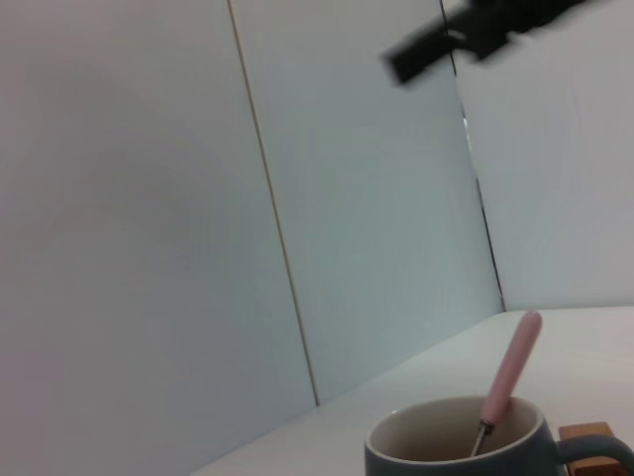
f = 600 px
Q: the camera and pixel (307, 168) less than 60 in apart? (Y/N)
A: Y
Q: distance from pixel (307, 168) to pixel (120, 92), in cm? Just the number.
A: 22.4
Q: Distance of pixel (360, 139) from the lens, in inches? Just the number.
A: 29.4
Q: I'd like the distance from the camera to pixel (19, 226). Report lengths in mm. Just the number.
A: 472
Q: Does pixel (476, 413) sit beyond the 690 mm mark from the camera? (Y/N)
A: N
